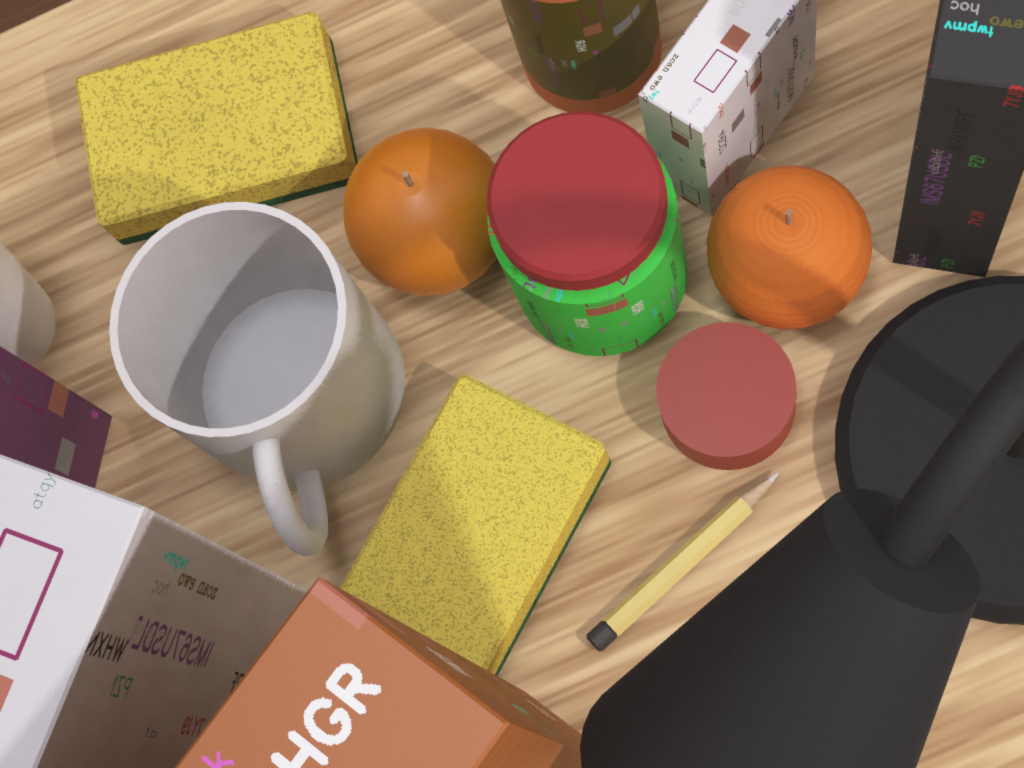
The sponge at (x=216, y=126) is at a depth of 70.2 cm.
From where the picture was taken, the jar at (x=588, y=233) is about 59.3 cm away.
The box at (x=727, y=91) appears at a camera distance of 60.7 cm.
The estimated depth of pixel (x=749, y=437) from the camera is 63.8 cm.
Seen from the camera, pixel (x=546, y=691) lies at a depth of 65.0 cm.
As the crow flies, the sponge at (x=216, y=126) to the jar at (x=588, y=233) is 19.2 cm.
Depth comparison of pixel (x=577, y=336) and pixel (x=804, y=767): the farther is pixel (x=577, y=336).
